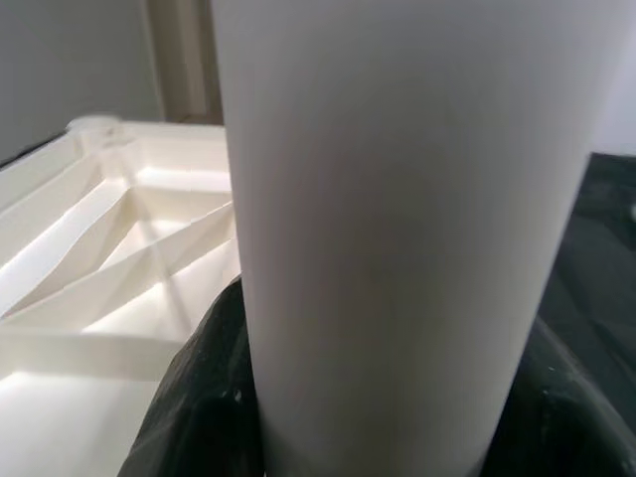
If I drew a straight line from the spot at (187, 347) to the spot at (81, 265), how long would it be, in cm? ~21 cm
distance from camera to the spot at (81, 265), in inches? ~9 in
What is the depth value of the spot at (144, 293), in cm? ~22 cm
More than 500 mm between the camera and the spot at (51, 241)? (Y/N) N
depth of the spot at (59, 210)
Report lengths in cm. ~30 cm
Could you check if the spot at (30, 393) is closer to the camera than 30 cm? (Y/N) Y
